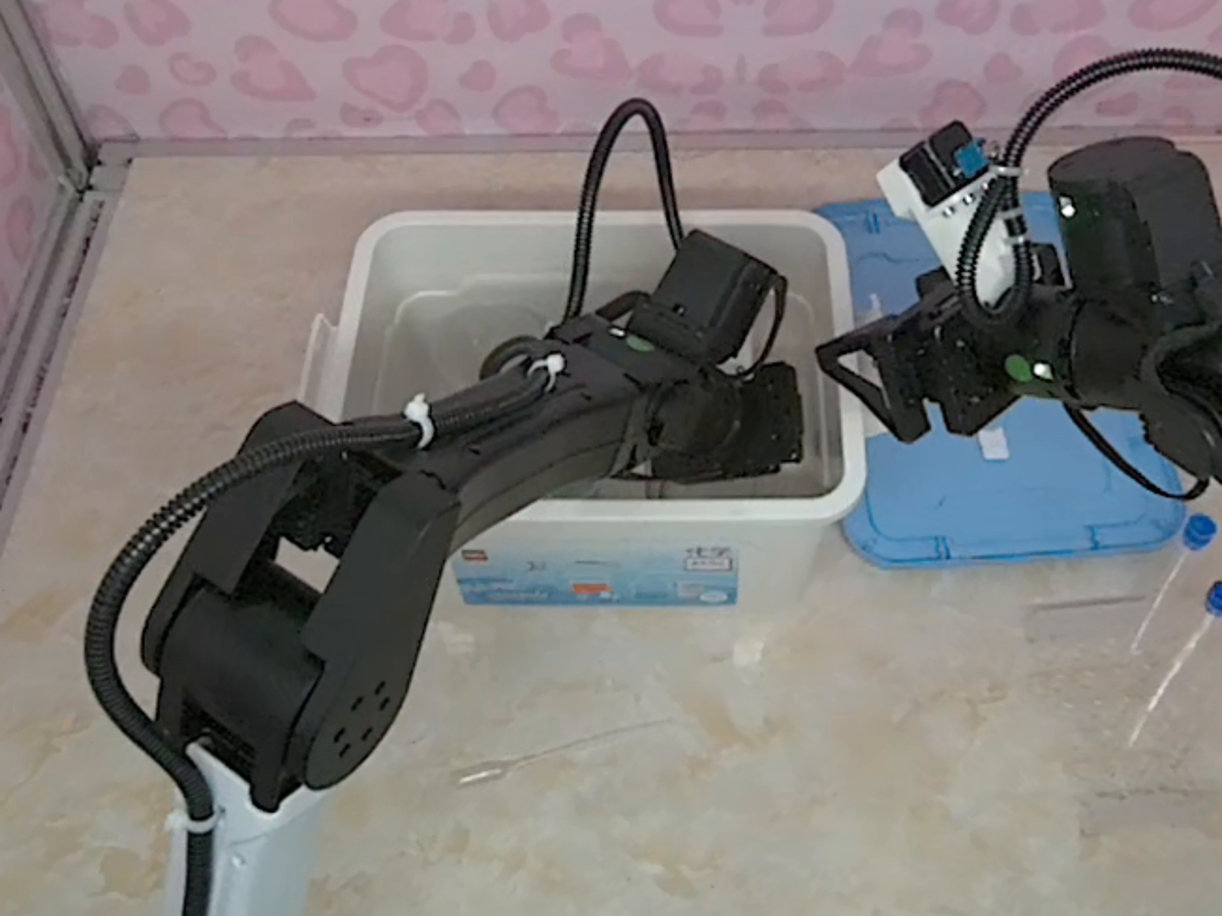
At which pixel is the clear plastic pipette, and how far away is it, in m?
(477, 774), 0.880 m
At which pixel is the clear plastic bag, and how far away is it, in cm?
(1117, 793), 84.3 cm
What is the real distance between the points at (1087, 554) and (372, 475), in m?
0.585
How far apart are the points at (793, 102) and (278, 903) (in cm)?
80.3
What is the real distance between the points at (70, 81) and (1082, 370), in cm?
92.1
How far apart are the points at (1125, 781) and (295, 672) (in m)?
0.562
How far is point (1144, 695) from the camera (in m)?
0.899
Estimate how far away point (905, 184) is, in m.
0.706
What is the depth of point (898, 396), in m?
0.710
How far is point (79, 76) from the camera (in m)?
1.203
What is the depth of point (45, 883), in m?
0.844
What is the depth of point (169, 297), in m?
1.134
